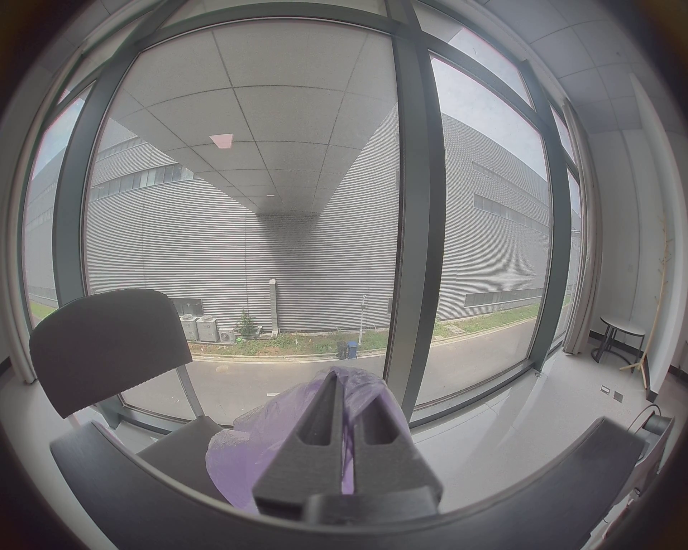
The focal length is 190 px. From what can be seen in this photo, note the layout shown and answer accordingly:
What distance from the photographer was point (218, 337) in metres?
0.58

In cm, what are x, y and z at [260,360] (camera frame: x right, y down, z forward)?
(-32.0, 32.5, 63.2)

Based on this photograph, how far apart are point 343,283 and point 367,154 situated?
18.54 inches

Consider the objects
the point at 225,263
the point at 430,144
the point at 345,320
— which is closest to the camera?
the point at 430,144

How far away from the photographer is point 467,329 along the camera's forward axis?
32.77 inches

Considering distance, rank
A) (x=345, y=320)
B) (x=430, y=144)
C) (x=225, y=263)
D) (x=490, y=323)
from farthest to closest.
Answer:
(x=490, y=323) > (x=345, y=320) > (x=225, y=263) > (x=430, y=144)

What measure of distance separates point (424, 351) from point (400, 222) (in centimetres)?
45.6

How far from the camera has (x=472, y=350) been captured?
87.4cm

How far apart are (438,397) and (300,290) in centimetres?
97.3

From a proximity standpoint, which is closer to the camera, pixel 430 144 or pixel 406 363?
pixel 430 144

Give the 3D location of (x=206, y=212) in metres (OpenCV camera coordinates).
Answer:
(-0.466, -0.213, 0.519)

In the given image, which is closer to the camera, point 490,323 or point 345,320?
point 345,320

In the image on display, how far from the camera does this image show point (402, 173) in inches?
23.90

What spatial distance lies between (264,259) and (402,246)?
47.7cm

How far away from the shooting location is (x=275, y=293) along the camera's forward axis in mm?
608

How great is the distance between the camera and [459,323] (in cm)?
81.1

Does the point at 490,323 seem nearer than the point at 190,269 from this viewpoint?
No

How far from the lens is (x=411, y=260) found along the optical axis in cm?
59.1

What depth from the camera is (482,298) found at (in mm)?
824

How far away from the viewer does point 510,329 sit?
0.94 m

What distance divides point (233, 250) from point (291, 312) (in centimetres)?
29.1

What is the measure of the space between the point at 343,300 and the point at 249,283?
0.33 metres

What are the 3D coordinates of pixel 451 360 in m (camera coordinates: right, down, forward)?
(0.563, 0.450, 0.845)
